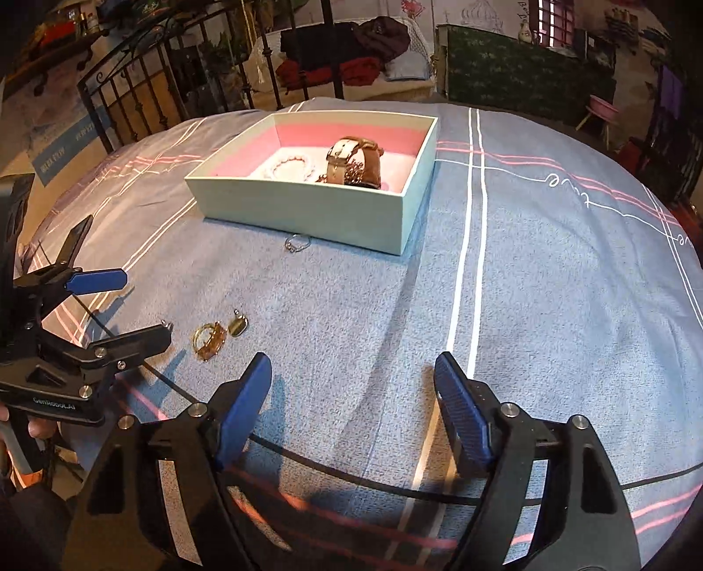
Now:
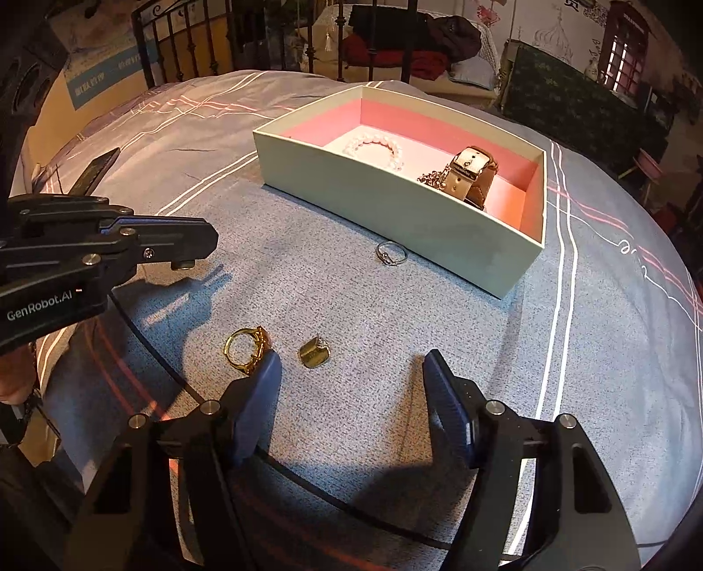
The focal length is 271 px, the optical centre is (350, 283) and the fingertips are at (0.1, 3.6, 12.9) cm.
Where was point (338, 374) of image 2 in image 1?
[255, 337]
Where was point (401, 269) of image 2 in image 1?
[304, 253]
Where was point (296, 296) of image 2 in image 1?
[225, 291]
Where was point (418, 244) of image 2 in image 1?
[318, 230]
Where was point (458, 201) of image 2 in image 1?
[338, 186]
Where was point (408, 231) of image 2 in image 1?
[304, 222]
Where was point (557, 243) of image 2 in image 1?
[465, 194]
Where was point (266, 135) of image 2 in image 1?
[196, 179]
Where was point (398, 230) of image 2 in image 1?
[298, 223]
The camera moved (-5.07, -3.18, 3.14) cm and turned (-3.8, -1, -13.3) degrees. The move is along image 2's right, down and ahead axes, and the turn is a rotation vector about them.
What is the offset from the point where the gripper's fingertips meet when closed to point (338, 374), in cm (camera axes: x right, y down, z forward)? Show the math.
Same point in image 1: (255, 337)
Lens distortion: too large to triangulate
Depth by eye ≈ 11.7 cm
Right of the camera ≈ -0.5 cm
Down from the camera ≈ 4.1 cm
Offset = (right, down, depth) − fingertips = (-0.5, 4.1, 11.7) − (0.1, 3.6, 12.9) = (-0.6, 0.5, -1.2) cm
Between the fingers? yes
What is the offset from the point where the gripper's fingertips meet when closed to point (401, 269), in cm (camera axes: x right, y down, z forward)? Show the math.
Same point in image 1: (304, 253)
Lens distortion: small
Corrected for the turn = (304, 253) rotated by (3.8, 1, 13.3) degrees = (319, 226)
Disparity in x = 319 − 401 = -82 px
Pixels from centre = 319 − 350 = -31 px
Depth = (focal length × move right − pixels from centre × move ahead) ÷ disparity = (271 × (-5.07) − (-31) × 3.14) ÷ (-82) = (-1373.97 − (-97.34)) ÷ (-82) = -1276.63 ÷ (-82) = 15.6 cm
Right of the camera = (x − centre x) × depth ÷ focal length = (401 − 350) × 15.6 ÷ 271 = 2.9 cm
Down from the camera = (y − centre y) × depth ÷ focal length = (269 − 283) × 15.6 ÷ 271 = -0.8 cm
Offset = (right, down, depth) − fingertips = (2.9, -0.8, 15.6) − (0.1, 3.6, 12.9) = (2.8, -4.4, 2.7) cm
Between the fingers? no
